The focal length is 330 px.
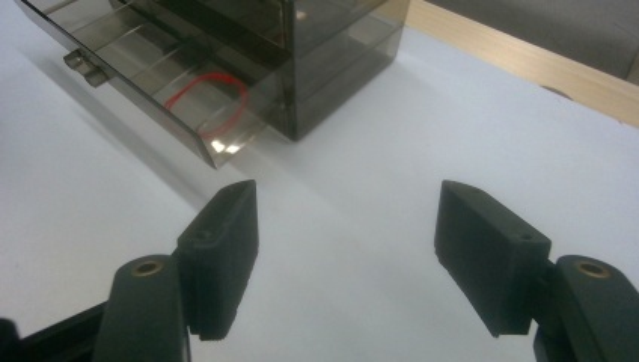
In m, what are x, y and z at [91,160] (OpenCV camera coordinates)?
(-0.159, -0.014, 0.228)

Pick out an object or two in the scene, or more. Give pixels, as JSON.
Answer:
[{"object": "red rubber band", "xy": [207, 97]}]

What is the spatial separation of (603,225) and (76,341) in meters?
0.280

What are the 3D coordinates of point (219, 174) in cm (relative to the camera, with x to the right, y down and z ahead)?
(-6.8, -0.4, 22.5)

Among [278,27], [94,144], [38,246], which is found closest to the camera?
[278,27]

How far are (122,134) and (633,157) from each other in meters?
0.385

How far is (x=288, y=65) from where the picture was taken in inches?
7.34

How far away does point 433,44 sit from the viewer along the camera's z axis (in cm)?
31.3

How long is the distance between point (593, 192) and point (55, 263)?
0.351 meters

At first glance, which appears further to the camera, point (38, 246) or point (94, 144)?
point (94, 144)

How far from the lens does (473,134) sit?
0.253 meters

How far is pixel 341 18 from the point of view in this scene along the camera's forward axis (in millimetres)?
194

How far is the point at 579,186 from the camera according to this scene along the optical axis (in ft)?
0.759

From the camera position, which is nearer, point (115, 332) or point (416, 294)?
point (115, 332)

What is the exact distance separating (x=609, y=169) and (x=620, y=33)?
184.8 cm

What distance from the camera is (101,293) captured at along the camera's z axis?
0.592ft

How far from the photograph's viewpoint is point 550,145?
0.250 meters

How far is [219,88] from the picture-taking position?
0.858 feet
